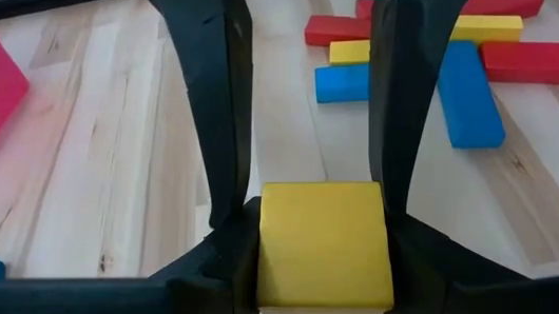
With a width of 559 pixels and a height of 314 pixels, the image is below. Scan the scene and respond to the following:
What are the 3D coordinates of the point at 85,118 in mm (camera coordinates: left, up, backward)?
(164, 33, -291)

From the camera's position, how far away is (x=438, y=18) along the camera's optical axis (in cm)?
7.5

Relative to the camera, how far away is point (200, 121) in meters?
0.082

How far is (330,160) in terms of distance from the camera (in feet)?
0.757

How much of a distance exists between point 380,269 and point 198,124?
0.053m

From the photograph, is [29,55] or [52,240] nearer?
[52,240]

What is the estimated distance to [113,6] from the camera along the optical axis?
1.284ft

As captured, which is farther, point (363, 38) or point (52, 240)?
point (363, 38)

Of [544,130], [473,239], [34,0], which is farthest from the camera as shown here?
[34,0]

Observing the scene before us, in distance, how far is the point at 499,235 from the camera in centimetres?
18.6

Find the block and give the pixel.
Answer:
(322, 244)

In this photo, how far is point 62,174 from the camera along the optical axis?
10.20 inches

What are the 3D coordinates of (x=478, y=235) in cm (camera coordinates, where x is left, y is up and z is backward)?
(-11.1, -4.4, -18.8)

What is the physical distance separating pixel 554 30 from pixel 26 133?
0.446 meters

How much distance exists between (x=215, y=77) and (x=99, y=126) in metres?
0.242

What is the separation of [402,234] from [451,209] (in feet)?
0.466

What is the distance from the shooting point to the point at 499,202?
197 millimetres

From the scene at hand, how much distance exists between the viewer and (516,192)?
199mm
